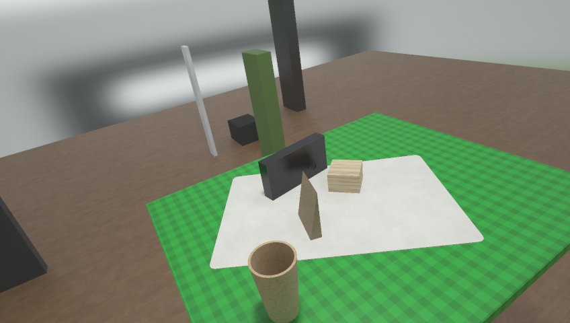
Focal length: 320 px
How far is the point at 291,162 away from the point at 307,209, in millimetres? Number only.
175
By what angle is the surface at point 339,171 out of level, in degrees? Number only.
1
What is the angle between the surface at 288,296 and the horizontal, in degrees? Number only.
84
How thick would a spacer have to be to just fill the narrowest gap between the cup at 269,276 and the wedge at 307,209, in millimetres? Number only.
141
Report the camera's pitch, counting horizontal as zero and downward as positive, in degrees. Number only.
28
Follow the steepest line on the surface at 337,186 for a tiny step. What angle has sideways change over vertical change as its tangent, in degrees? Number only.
0
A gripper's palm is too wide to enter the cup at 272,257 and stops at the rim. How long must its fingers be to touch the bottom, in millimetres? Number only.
114
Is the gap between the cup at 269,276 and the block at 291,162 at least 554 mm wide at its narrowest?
nope
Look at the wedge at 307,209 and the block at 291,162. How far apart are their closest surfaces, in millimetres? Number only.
92
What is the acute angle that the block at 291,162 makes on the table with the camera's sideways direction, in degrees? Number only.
40
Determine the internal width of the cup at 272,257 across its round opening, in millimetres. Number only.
69
